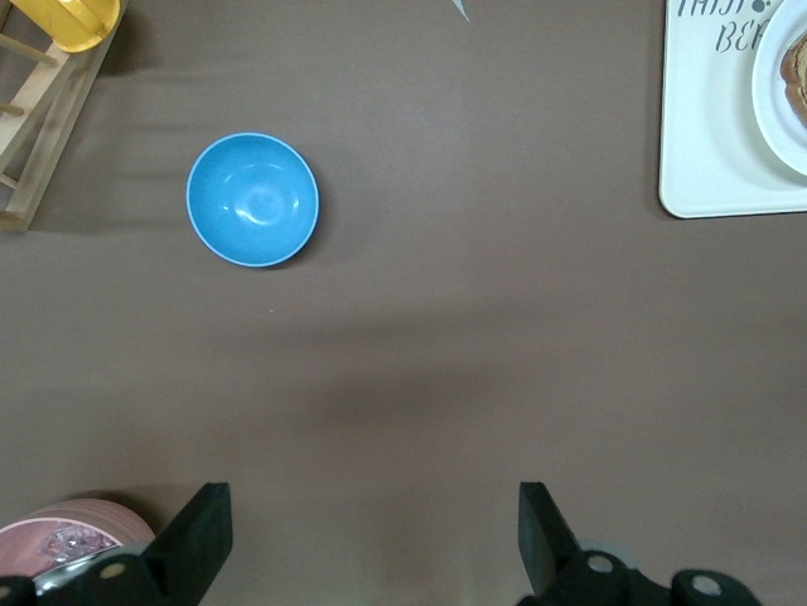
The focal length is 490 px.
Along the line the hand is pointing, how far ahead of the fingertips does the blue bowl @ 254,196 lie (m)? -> 0.386 metres
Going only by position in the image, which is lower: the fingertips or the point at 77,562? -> The point at 77,562
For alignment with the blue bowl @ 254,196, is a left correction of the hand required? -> Yes
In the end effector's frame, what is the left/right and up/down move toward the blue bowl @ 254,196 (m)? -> Left by 0.159 metres, then up by 0.152 metres
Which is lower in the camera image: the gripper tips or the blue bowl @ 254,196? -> The gripper tips
